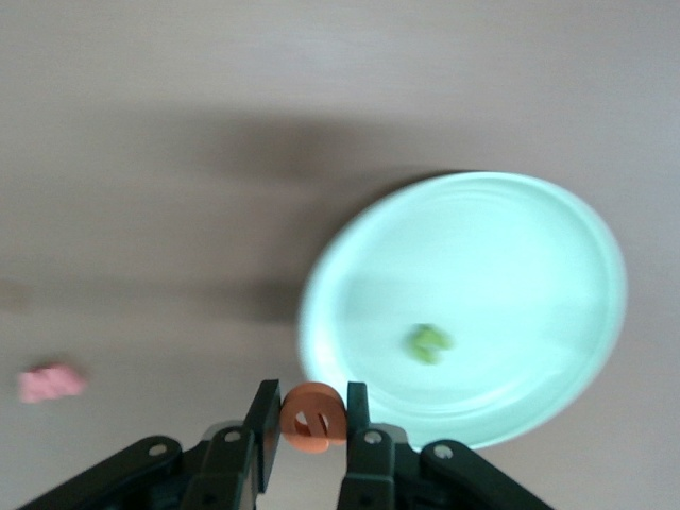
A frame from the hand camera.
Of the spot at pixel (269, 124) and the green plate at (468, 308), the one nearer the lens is the spot at pixel (269, 124).
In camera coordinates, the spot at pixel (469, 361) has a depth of 29.0 centimetres.
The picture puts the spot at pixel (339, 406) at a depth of 15.3 centimetres.
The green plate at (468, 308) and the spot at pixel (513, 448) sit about 14.2 centimetres from each other.
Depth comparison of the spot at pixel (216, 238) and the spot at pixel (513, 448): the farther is the spot at pixel (513, 448).
